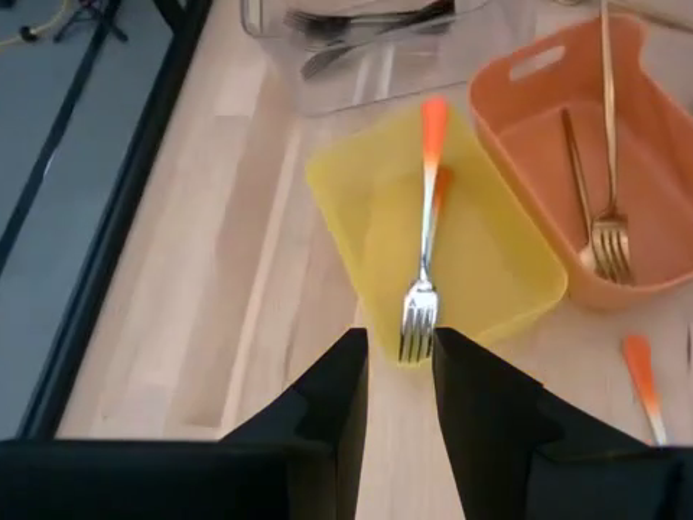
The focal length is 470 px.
Q: distance between the surface at (6, 148) and the surface at (44, 237)?
[A] 54.1cm [B] 116.8cm
=> [A] 54.1cm
Give the 3D distance separating the surface at (546, 338) and the surface at (482, 227).
[A] 10.1cm [B] 88.3cm [C] 42.9cm [D] 20.8cm
=> [A] 10.1cm
Tell me the distance from the viewpoint to the surface at (10, 214).
[A] 274.7cm [B] 437.1cm [C] 172.6cm
=> [C] 172.6cm
Kindly provide the distance between the surface at (10, 214) and the surface at (270, 119).
[A] 169.3cm [B] 296.8cm
=> [A] 169.3cm
